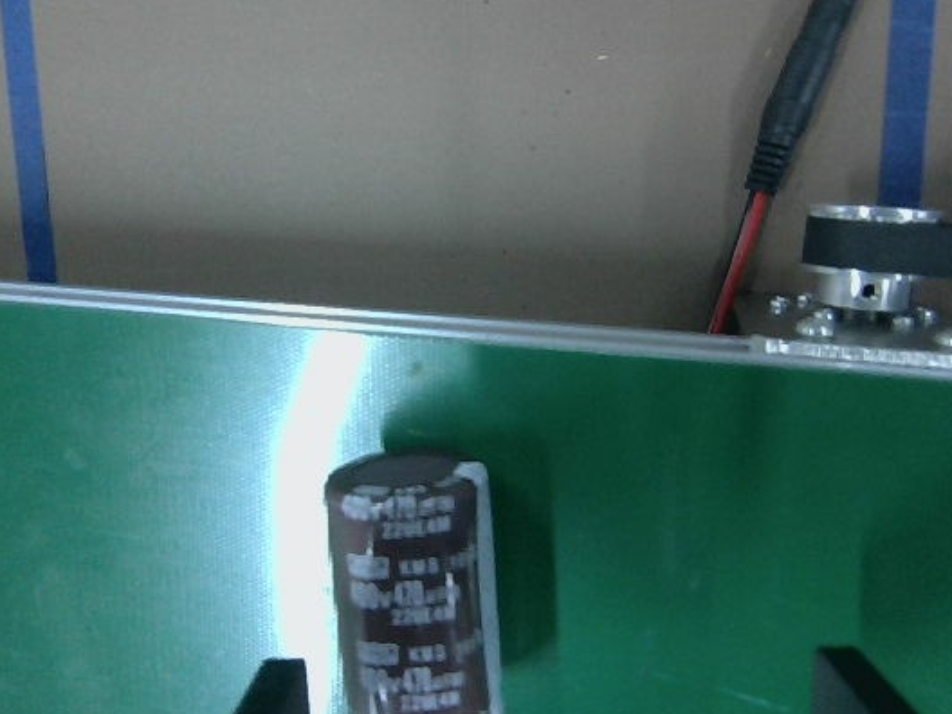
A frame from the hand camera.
Question: How far is the capacitor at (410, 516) laterally from where the fingertips are?
1. left: 2.7 cm
2. right: 2.7 cm
Answer: 1

Question: Measure how far the capacitor sits above or below the gripper's centerline in the wrist view.
1. up: 3.3 cm
2. down: 3.3 cm
Answer: 1

